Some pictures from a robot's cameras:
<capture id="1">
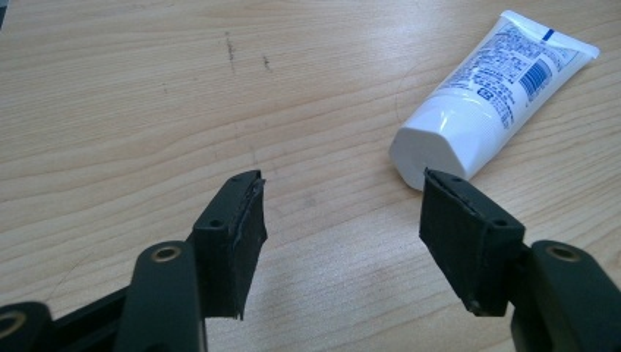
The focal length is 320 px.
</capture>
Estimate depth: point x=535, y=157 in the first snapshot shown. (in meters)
0.164 m
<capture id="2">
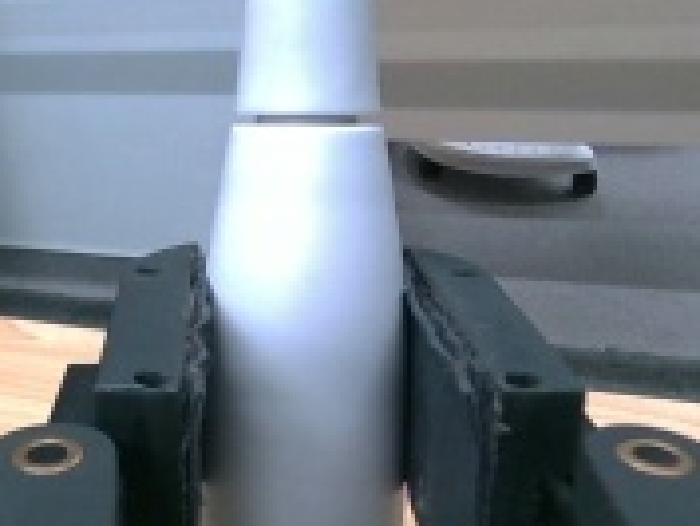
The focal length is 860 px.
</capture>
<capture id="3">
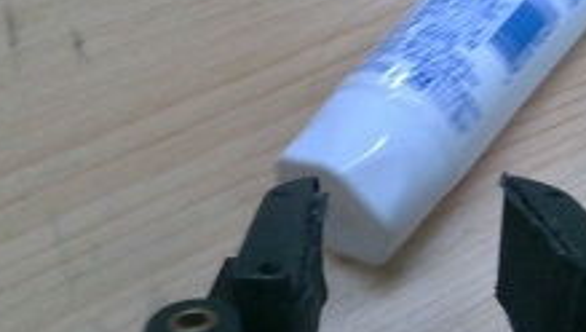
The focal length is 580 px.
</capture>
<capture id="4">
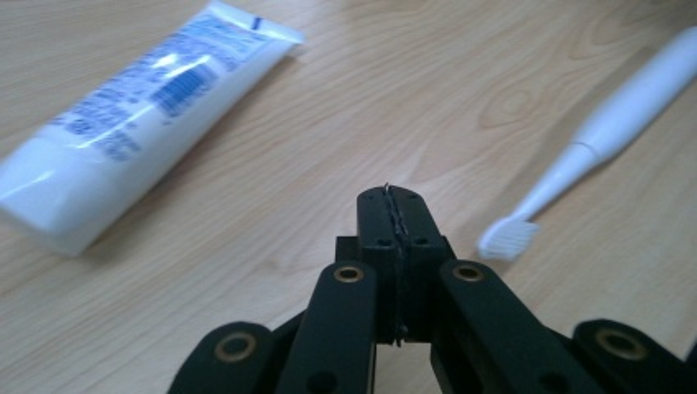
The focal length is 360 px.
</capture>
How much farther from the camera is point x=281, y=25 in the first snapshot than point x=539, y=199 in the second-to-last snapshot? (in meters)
0.134 m
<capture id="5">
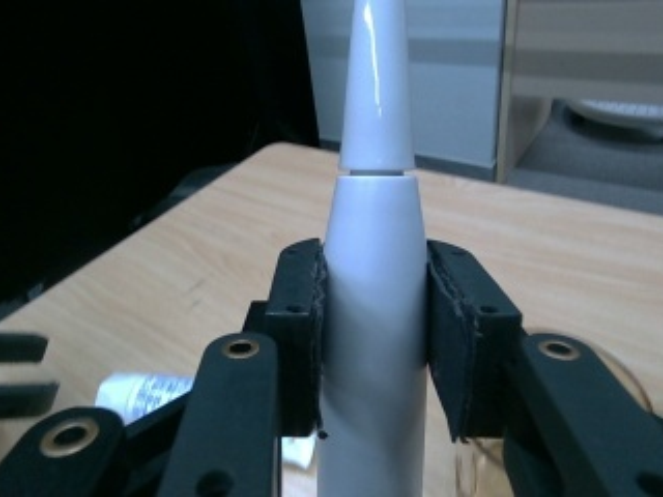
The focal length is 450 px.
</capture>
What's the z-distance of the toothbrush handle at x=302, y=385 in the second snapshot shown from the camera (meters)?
0.092 m
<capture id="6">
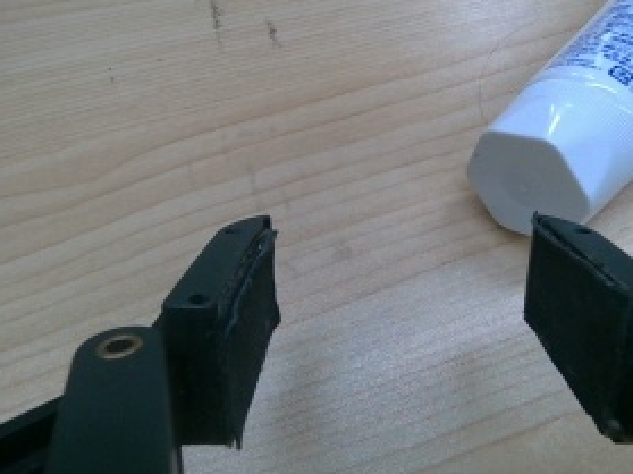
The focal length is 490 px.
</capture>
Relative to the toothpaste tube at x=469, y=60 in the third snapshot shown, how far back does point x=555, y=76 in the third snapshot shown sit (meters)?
0.037 m
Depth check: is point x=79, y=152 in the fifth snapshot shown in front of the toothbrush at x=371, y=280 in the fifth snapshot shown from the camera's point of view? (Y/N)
N
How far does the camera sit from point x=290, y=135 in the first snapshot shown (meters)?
0.173 m
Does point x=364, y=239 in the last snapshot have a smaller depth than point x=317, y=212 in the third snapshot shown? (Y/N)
N
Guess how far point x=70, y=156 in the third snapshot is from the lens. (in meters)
0.188 m
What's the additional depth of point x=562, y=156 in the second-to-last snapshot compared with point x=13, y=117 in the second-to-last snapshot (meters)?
0.594 m
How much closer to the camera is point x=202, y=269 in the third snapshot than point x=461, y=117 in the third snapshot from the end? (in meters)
0.034 m
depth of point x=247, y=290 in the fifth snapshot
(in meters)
0.427 m
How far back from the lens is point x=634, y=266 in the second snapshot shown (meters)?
1.583 m
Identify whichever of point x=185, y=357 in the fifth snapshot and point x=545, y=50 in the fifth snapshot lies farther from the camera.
point x=545, y=50 in the fifth snapshot
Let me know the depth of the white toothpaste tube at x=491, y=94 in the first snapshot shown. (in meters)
0.135 m
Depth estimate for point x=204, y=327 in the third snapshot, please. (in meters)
0.070 m
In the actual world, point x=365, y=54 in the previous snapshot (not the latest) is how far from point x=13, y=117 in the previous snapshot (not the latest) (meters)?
1.162 m
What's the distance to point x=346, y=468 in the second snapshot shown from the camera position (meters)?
0.094 m
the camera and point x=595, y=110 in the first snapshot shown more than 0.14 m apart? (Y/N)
Y
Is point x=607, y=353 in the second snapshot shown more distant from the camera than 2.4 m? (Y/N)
N
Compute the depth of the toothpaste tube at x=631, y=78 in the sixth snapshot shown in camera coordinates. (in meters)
0.122 m
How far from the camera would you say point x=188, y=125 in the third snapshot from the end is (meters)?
0.151 m
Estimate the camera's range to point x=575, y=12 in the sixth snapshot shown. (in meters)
0.189 m
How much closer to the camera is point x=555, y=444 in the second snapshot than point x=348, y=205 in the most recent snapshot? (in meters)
0.080 m
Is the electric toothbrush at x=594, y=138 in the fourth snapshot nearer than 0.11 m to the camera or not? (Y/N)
N
